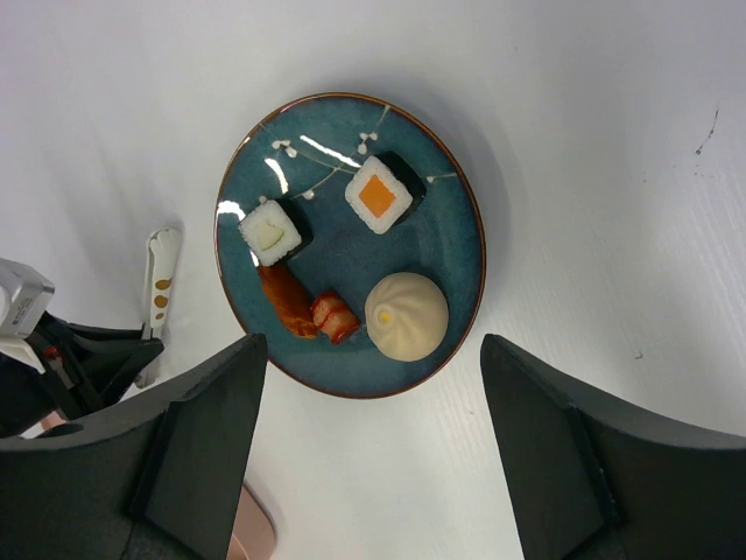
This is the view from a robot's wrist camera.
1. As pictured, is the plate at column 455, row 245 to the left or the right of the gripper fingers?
Right.
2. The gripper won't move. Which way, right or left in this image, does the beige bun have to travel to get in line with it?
Left.
